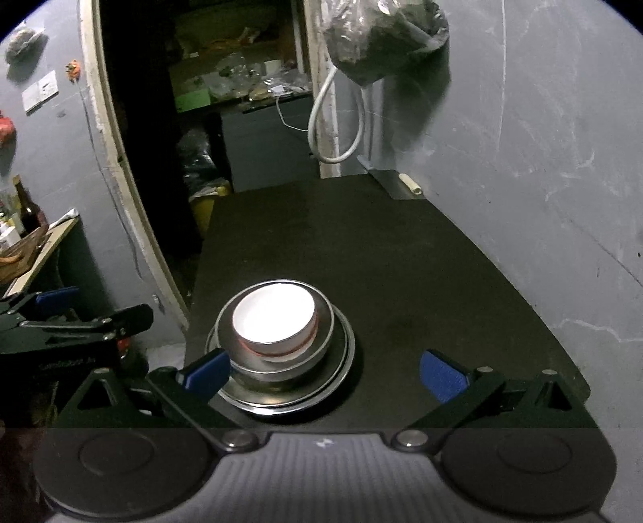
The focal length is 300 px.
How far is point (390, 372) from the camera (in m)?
0.32
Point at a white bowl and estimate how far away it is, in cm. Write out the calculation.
Pixel: (275, 320)
Opposite edges: (237, 335), (314, 304)
Size in pixels = √((314 - 237)² + (335 - 304)²) = 83 px
True size ≈ 8.4 cm
Depth = focal length × true size / size in pixels = 300 × 8.4 / 83 = 30.4 cm
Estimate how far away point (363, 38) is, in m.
0.41
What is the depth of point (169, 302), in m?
1.18
